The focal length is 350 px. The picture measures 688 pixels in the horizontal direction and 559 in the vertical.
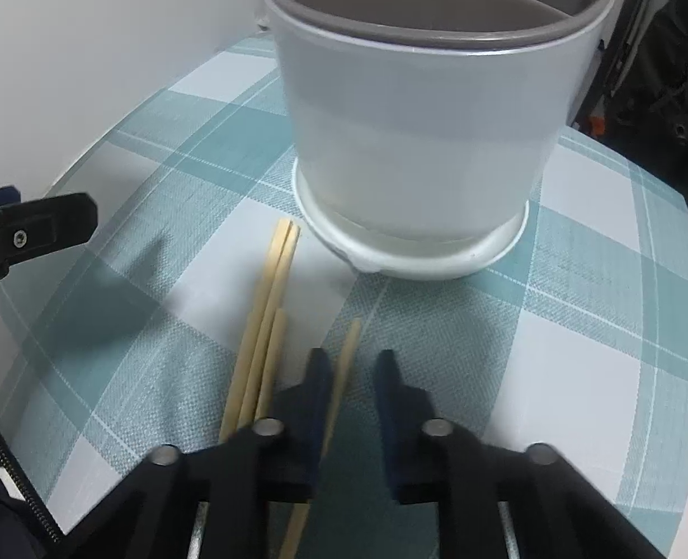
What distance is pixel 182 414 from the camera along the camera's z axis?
0.11 metres

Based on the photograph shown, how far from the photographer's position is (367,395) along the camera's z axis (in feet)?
0.39

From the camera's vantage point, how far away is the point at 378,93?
0.243 feet

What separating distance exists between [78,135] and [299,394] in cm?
104.4

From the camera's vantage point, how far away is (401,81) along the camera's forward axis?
6.9cm

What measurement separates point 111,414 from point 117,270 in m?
0.07

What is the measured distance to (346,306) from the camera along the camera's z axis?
0.443 ft

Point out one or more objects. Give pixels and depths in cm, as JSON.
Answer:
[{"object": "single chopstick", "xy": [344, 369], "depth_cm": 12.3}]

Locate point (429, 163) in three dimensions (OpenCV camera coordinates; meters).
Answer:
(0.023, -0.032, 0.089)

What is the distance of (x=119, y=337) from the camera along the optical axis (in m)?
0.13

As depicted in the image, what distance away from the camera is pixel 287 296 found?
137mm

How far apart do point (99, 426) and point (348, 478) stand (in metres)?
0.10

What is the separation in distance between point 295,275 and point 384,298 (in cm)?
3.8

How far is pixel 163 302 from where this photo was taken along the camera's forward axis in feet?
0.45

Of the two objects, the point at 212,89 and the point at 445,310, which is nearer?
the point at 445,310

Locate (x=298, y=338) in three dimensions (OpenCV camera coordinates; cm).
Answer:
(-1.7, 2.3, 12.9)

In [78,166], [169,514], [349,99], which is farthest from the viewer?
[78,166]

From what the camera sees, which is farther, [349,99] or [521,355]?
[521,355]
